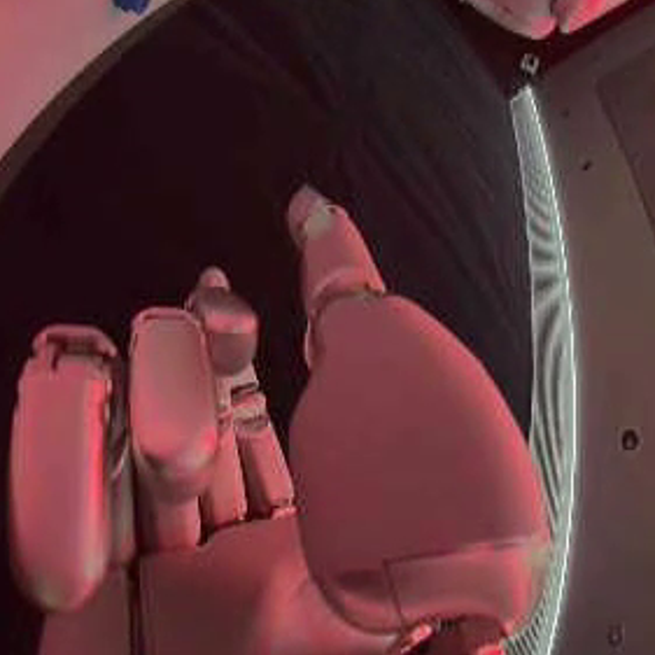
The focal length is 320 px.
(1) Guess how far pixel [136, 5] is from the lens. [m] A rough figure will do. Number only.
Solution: 0.15
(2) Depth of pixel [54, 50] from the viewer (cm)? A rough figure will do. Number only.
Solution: 11
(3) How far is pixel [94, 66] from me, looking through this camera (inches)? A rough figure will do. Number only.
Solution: 6
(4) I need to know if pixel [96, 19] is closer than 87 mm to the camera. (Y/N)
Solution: N
